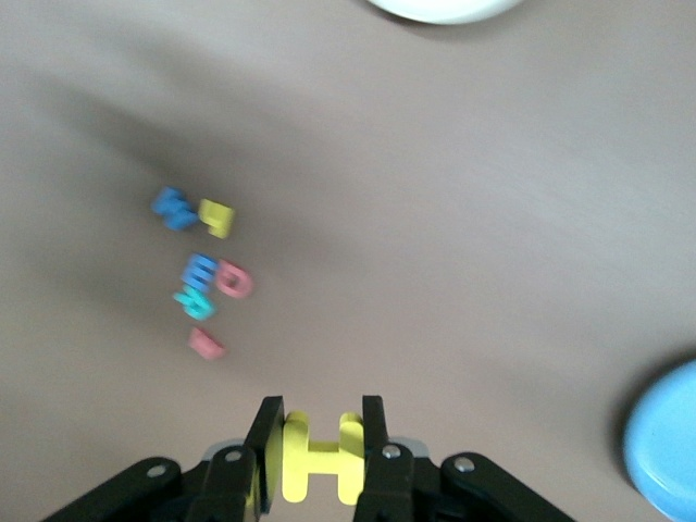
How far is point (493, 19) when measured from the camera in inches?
14.26

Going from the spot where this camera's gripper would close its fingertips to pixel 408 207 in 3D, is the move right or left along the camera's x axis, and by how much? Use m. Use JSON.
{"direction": "right", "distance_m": 0.067}

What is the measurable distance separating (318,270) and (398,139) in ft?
0.497

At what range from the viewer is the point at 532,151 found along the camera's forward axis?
384 millimetres

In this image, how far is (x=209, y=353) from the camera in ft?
1.527

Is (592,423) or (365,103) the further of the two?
(592,423)

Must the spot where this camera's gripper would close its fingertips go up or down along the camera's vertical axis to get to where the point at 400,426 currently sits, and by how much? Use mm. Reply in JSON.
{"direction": "down", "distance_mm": 123}

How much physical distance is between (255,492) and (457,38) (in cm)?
38.6

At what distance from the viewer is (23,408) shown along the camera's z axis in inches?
20.71

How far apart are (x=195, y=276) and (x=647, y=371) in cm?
47.4

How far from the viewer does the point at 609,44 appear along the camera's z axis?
357mm

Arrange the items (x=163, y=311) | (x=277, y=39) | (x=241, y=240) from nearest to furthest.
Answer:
1. (x=277, y=39)
2. (x=241, y=240)
3. (x=163, y=311)

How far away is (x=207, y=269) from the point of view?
44.4cm

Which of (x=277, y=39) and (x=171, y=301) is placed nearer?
(x=277, y=39)

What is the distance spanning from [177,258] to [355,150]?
22.1cm

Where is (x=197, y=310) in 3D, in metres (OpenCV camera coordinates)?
(-0.166, 0.052, 0.457)

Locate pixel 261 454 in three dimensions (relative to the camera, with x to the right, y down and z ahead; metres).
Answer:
(-0.026, 0.056, 0.122)

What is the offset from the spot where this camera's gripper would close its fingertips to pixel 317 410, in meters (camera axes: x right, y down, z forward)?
(-0.027, 0.107, 0.311)

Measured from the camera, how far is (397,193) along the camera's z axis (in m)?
0.407

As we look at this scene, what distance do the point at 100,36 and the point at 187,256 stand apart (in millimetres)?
227

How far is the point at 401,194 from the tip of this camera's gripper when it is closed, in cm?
28.1

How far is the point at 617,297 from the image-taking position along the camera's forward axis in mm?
406

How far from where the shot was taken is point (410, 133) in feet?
1.288

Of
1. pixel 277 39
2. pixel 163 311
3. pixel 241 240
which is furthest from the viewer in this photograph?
pixel 163 311

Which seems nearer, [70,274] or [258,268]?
[258,268]

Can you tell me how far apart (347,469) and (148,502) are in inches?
2.59

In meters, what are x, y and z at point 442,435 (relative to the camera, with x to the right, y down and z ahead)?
(0.102, 0.191, 0.464)
